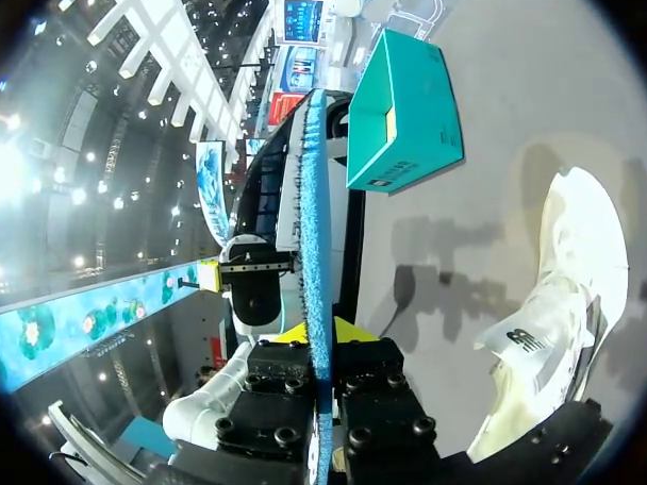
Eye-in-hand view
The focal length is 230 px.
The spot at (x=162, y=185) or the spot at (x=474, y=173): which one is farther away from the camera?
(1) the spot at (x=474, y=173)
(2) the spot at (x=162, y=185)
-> 2
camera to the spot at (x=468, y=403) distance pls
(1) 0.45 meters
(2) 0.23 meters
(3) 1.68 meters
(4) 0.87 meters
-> 2
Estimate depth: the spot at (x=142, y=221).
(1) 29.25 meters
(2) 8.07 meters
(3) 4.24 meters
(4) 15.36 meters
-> 3
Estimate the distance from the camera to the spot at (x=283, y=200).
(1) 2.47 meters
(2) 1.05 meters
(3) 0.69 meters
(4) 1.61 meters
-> 1
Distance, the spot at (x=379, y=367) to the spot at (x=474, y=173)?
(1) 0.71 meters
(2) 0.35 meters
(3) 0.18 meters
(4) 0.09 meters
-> 2
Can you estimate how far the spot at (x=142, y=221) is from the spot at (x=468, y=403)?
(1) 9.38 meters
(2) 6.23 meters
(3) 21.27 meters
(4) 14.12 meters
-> 2
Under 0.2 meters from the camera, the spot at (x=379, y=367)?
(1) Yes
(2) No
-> 1
